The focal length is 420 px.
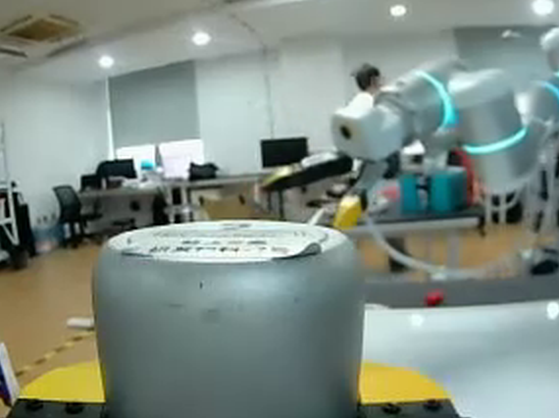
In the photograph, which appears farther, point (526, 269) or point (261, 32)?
point (261, 32)

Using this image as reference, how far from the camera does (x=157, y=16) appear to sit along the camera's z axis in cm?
393.1

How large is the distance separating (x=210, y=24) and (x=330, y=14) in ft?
4.337

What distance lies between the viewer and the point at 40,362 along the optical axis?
6.508ft

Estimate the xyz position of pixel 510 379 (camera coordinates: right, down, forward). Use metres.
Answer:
(0.287, 0.211, 0.424)

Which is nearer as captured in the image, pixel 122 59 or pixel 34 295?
pixel 34 295

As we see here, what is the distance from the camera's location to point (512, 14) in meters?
4.014

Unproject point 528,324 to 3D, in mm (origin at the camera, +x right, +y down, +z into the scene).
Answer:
(395, 185, 553)

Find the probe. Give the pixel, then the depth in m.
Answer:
(228, 369), 0.062 m

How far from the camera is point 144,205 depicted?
5.399 m

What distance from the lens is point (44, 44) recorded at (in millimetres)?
3916

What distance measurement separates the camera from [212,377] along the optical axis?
2.42 inches

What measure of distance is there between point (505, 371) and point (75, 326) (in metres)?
2.663

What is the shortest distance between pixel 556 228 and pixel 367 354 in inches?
78.86

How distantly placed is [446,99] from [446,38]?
4843 mm

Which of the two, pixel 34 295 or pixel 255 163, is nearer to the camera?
pixel 34 295

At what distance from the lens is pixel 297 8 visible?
13.005 ft

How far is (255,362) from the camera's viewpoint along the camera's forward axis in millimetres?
62
